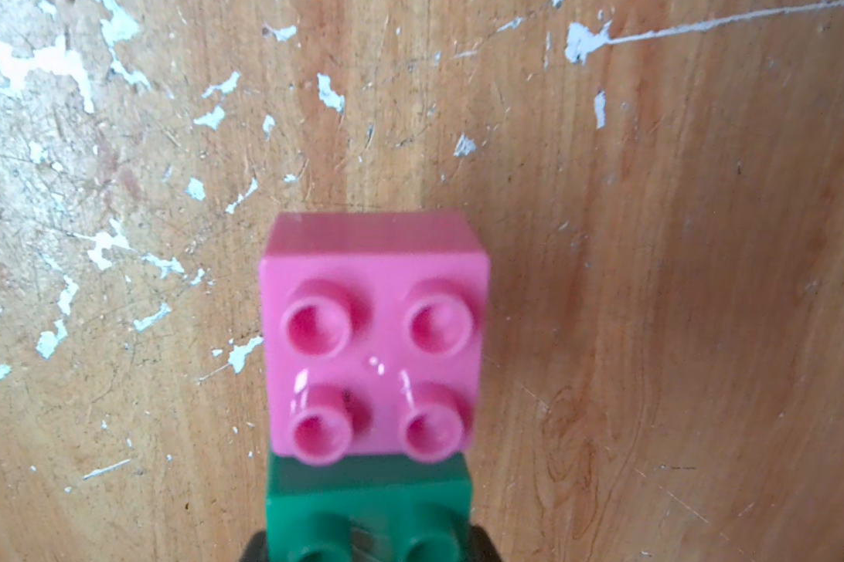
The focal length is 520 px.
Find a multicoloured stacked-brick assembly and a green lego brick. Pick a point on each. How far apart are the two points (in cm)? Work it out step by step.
Multicoloured stacked-brick assembly: pixel (372, 284), depth ≈ 7.0 cm
Green lego brick: pixel (366, 519), depth ≈ 7.7 cm
Difference in the image plane ≈ 3.3 cm
Depth difference = 7.7 − 7.0 = 0.7 cm
Straight-line distance = √(difference in the image plane² + depth difference²) = √(3.3² + 0.7²) = 3.4 cm
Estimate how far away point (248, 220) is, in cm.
16.7
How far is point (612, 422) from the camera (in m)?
0.211
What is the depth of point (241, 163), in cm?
16.0
